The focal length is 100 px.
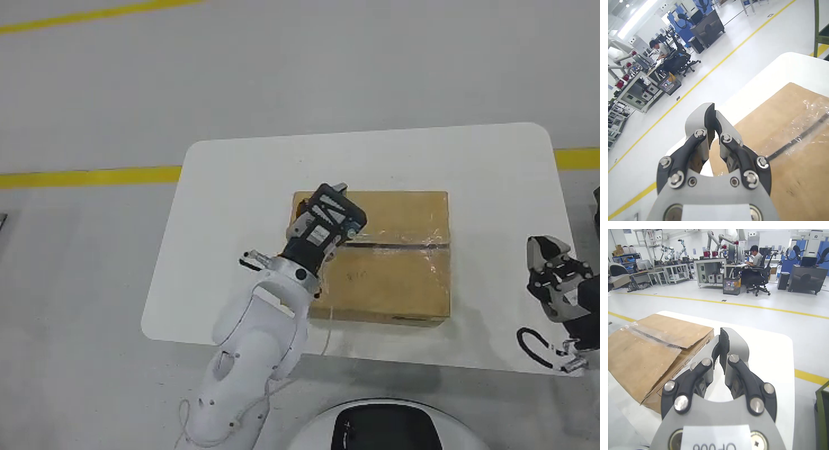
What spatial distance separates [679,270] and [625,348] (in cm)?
586.4

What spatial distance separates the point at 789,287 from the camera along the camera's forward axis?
2796 millimetres

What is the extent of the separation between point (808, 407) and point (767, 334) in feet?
2.550

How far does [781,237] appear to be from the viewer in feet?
13.385

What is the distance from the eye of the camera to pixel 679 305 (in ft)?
8.218

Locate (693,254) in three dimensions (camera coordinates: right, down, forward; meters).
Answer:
(-1.360, -4.591, 5.149)

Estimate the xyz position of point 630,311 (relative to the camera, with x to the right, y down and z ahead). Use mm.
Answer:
(-2220, -696, 2458)

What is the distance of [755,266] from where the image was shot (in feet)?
9.208

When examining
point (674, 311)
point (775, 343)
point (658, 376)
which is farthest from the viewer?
point (674, 311)

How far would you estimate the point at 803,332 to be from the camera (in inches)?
55.36

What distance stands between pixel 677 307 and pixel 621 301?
7.958 feet

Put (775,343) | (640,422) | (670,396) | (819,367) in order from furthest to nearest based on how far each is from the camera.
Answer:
(819,367), (775,343), (640,422), (670,396)

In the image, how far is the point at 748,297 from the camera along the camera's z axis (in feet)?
8.556

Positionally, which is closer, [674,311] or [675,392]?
[675,392]

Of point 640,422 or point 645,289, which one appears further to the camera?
point 645,289

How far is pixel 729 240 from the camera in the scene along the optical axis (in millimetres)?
3111

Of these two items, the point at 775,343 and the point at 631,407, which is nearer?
the point at 631,407

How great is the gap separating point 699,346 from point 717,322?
0.390m

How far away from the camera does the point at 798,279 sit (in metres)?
2.514

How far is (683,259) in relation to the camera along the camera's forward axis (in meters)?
4.694

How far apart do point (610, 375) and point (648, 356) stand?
34.8cm

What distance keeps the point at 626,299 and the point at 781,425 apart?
4.855 meters

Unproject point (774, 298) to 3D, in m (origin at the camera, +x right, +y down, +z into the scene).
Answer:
(1.393, -1.030, 2.436)
